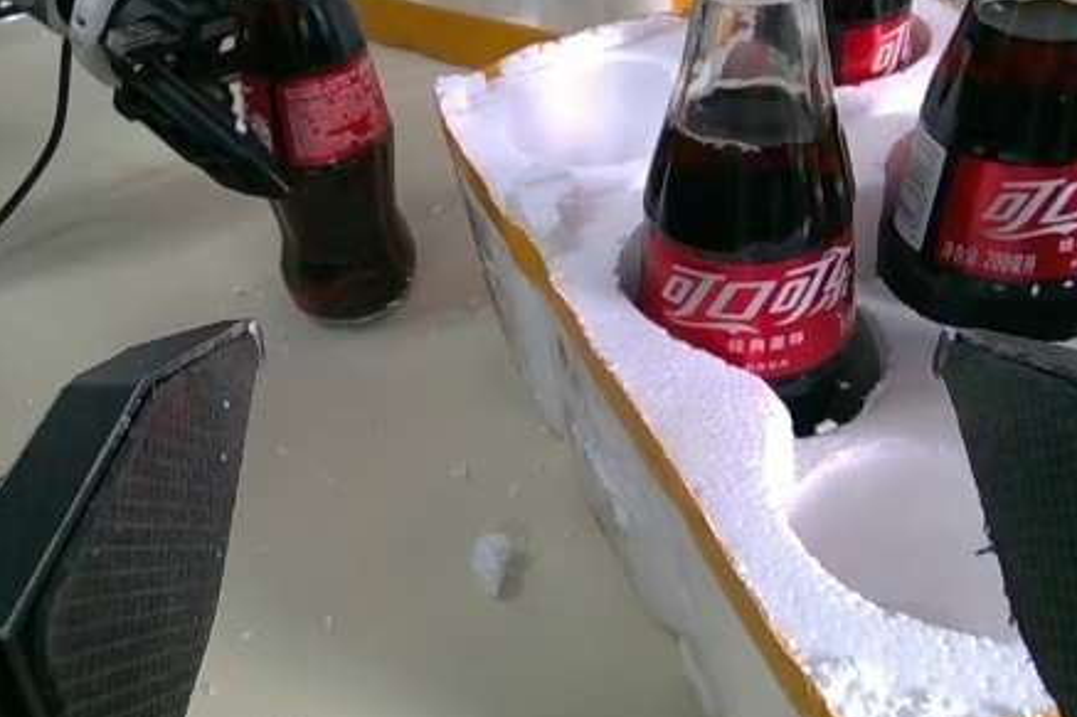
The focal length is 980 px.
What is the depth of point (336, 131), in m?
0.34
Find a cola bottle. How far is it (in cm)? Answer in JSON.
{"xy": [309, 80], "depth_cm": 33.2}
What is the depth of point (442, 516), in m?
0.31
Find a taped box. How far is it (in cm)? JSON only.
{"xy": [824, 585], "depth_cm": 17.0}
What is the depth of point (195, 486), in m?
0.08
